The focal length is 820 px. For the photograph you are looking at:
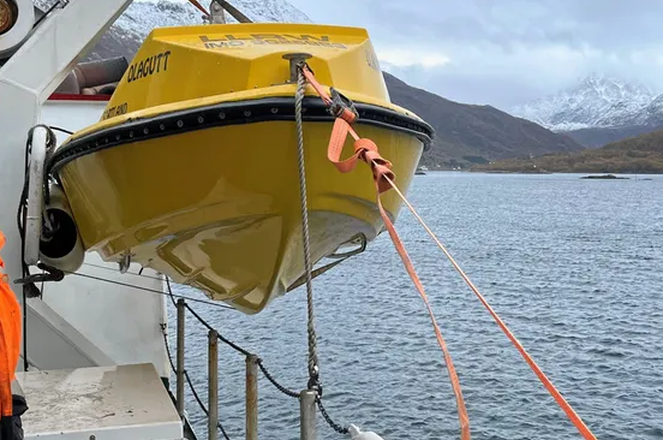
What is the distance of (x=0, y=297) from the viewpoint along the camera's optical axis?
2360 mm

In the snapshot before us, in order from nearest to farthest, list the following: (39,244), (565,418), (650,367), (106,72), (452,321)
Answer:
(39,244) → (106,72) → (565,418) → (650,367) → (452,321)

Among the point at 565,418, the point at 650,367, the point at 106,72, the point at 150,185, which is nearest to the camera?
the point at 150,185

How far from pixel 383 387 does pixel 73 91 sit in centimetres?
764

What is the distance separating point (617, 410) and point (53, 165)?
10128 millimetres

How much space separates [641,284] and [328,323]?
11.9 metres

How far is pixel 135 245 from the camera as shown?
427 centimetres

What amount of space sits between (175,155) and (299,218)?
2.06 feet

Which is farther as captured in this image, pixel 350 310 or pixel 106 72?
pixel 350 310

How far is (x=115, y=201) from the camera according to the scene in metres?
4.08

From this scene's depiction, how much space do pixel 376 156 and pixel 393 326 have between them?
14483 millimetres

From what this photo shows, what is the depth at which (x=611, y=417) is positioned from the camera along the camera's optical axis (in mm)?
11774

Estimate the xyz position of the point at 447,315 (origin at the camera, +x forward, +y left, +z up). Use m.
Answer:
(18.52, -2.63, -2.16)

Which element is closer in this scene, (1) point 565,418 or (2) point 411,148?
(2) point 411,148

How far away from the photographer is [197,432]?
10015 mm

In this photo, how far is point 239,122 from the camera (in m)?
3.46

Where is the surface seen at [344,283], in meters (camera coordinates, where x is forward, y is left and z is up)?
(23.28, -0.36, -1.79)

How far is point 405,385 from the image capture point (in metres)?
12.8

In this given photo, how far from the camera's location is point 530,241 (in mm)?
37779

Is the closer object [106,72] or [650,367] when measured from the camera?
[106,72]

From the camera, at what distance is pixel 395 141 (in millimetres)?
3976

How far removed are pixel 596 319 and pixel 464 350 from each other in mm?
5139

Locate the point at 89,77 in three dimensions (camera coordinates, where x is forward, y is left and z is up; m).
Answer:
(6.80, 1.99, 1.17)
